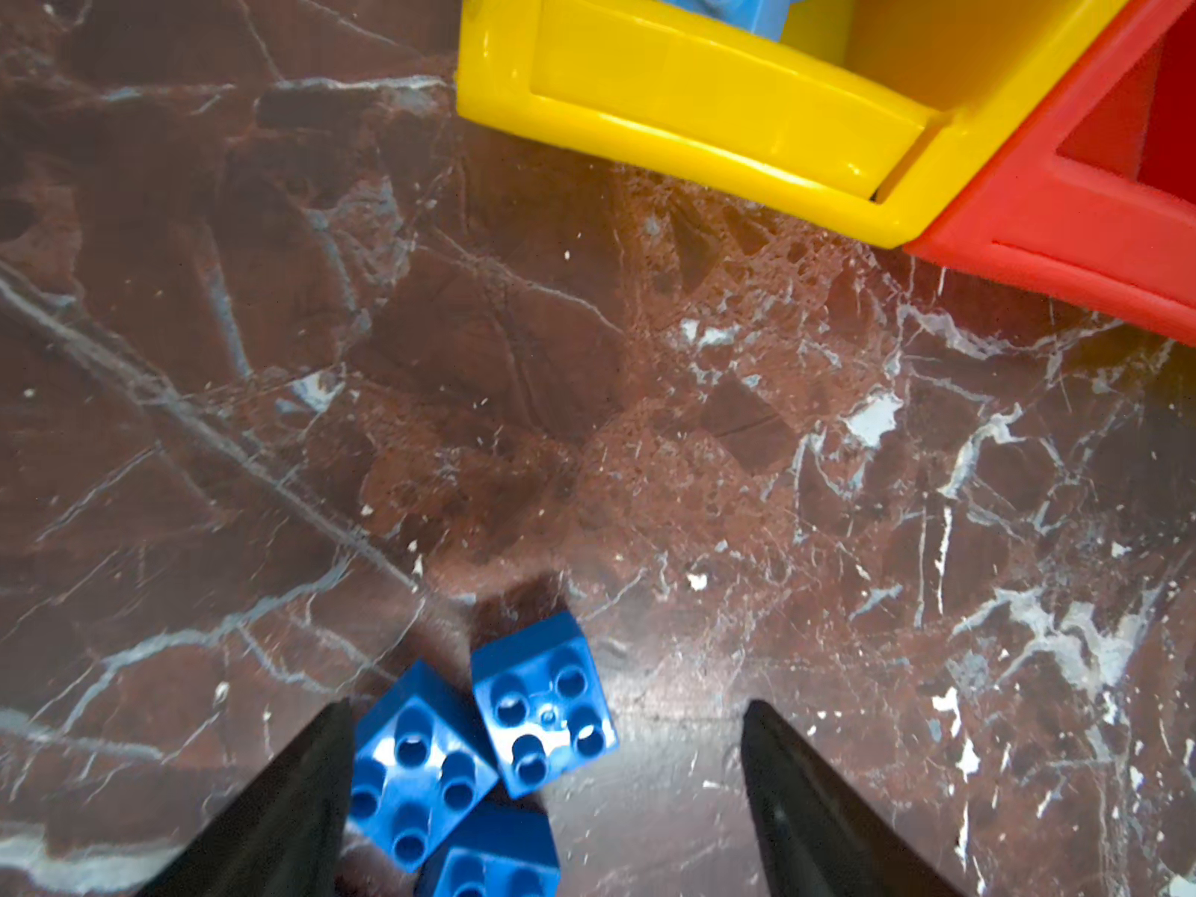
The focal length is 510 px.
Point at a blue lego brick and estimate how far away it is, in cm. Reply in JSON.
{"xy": [537, 680], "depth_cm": 13.2}
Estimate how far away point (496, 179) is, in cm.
14.0
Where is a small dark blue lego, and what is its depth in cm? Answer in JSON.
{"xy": [497, 857], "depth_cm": 13.1}
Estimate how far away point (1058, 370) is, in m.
0.181
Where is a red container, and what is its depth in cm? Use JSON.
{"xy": [1110, 213], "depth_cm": 12.7}
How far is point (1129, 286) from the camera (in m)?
0.141
